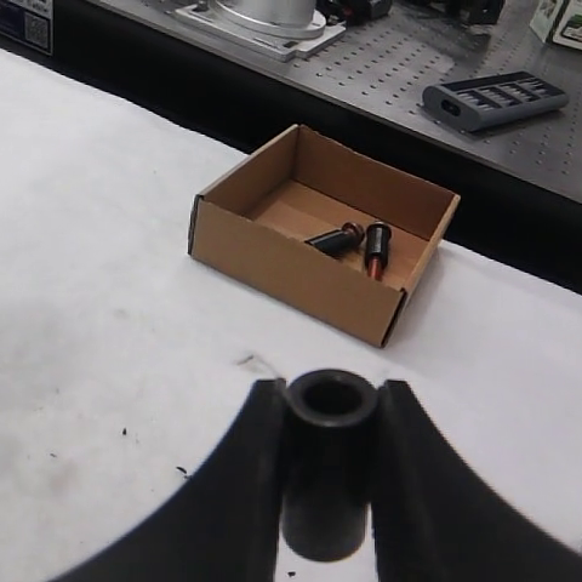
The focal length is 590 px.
<question>Planning a pinch grasp on the cardboard box located at 304,184: how wide is it in m? Roughly is fine.</question>
<answer>approximately 0.15 m</answer>
